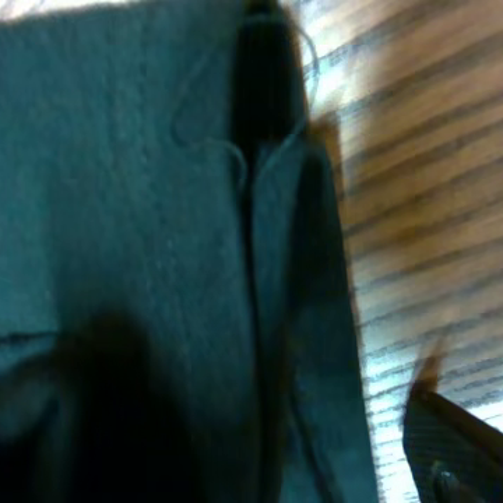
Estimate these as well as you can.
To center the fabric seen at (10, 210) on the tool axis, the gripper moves 4.1 cm left and 4.3 cm up.
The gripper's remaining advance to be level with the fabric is 0.7 cm.
